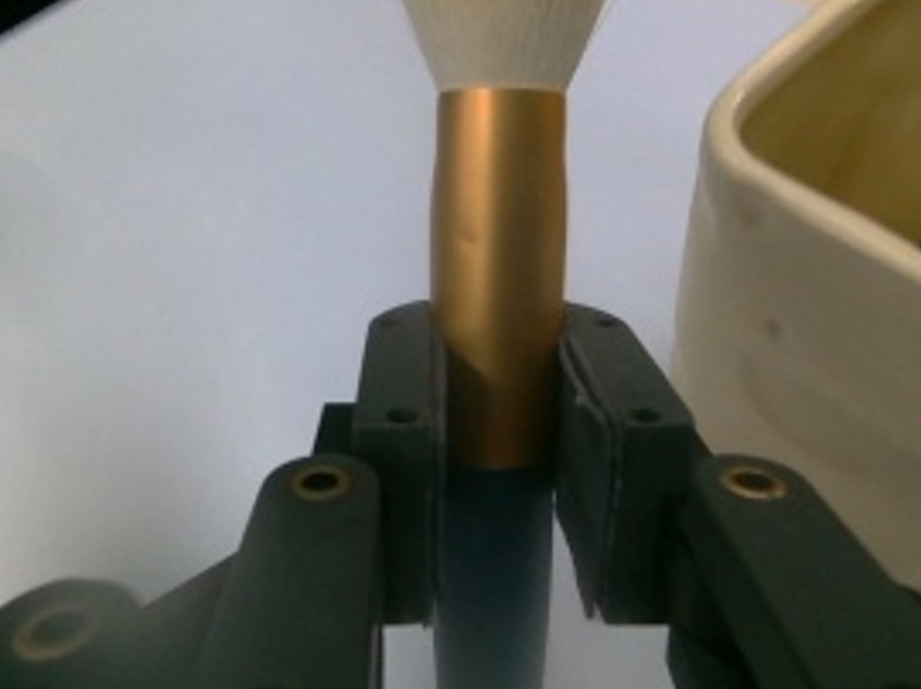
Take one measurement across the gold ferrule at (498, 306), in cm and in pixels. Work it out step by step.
Real size ≈ 4.1 cm
Edges: (498, 90), (498, 465)
Size in pixels = 465 - 90 = 375 px
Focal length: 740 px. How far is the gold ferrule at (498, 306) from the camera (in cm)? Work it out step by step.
Depth = focal length · real size / size in pixels = 740 · 4.1 / 375 = 8.1 cm
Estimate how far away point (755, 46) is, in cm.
29.6
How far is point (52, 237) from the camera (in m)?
0.317
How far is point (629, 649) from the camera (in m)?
0.182
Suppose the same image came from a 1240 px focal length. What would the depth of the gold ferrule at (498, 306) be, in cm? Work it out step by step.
Depth = focal length · real size / size in pixels = 1240 · 4.1 / 375 = 13.6 cm
